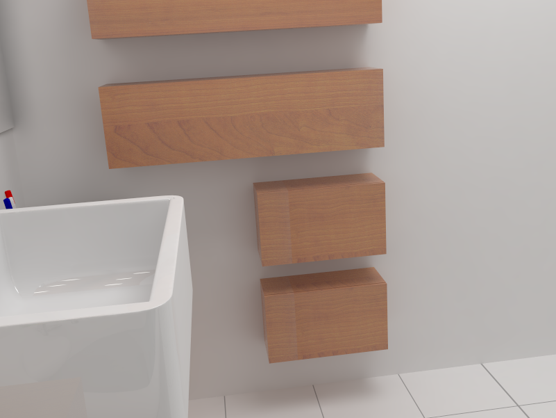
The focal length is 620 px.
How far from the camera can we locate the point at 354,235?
2022mm

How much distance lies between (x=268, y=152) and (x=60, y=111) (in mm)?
677

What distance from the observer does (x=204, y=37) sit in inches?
77.3

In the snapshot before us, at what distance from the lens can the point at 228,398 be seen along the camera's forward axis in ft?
7.48

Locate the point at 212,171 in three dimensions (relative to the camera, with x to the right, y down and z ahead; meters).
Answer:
(-0.22, -0.13, 2.08)

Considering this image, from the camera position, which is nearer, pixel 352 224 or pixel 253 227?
pixel 352 224

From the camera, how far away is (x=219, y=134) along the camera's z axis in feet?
6.19

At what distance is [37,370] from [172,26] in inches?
48.2

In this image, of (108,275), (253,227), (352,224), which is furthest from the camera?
(253,227)

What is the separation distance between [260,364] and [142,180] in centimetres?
80

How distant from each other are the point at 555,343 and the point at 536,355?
0.29ft

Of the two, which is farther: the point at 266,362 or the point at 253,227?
the point at 266,362

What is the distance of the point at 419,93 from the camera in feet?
6.87

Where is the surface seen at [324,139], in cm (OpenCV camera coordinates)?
(15, -22, 193)

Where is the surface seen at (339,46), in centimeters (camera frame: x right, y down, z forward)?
(20, -54, 202)

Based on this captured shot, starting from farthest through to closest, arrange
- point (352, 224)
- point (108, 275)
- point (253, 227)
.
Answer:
point (253, 227) > point (352, 224) > point (108, 275)

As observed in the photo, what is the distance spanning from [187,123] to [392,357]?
3.89ft

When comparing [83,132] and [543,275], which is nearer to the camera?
[83,132]

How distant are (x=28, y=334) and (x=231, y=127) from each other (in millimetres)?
1170

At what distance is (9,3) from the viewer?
1.87 metres

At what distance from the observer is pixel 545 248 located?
230cm

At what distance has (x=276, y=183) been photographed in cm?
208

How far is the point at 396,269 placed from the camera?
2.25 meters
